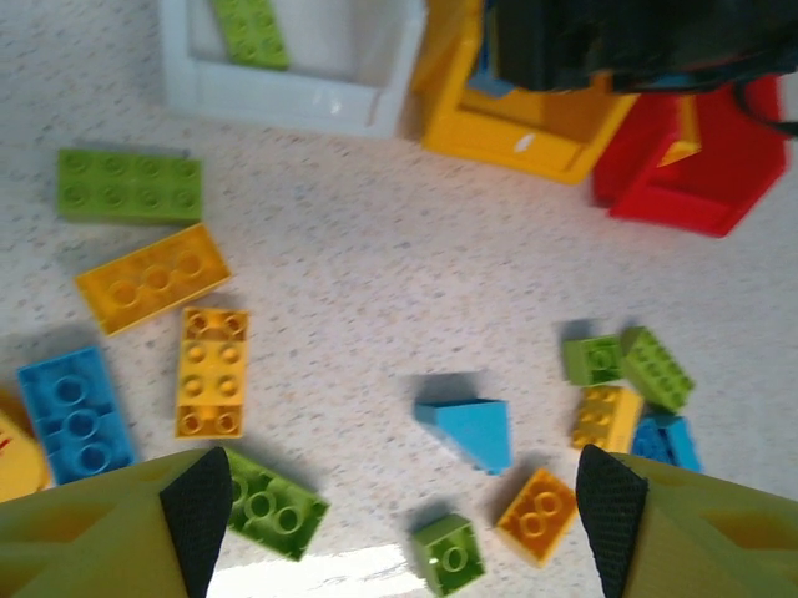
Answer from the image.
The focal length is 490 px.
**Question:** Suppose a toy car drives from the red bin at (711, 187) straight to the photo's right side. Does it have to cross the middle of the photo?
**Answer:** no

**Question:** Would pulling the red bin at (711, 187) to the left bring it closer to the centre of the photo?
**Answer:** yes

